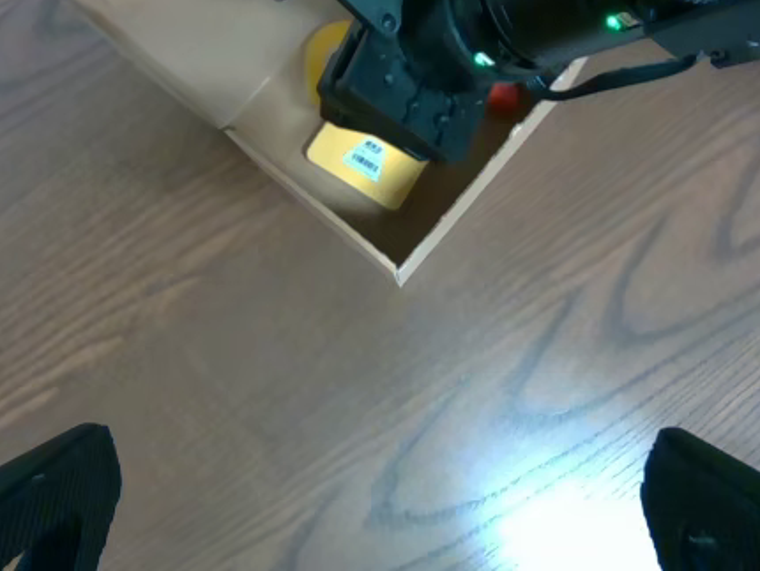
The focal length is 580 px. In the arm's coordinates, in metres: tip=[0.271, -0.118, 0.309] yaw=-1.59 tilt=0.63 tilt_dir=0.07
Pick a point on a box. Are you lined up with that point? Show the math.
Box: at (204, 30)
Where the gripper would land if it went straight down: (402, 377)
Error right in the image ≈ -0.124 m
Error up in the image ≈ 0.216 m
Image right, in the arm's axes = (cos(yaw), sin(yaw)) = (cos(-1.59), sin(-1.59)) = (-0.019, -1.000)
Image up, in the arm's axes = (-sin(yaw), cos(yaw)) = (1.000, -0.019)
Move = error right * image right + error up * image up = -0.124 * (-0.019, -1.000) + 0.216 * (1.000, -0.019) = (0.218, 0.120) m
Goal = tip + move = (0.271, -0.118) + (0.218, 0.120) = (0.489, 0.002) m
Distance to move = sqrt(0.218^2 + 0.120^2) = 0.249 m
Lined up (within 0.02 m)? 0.249 >= 0.02, so no
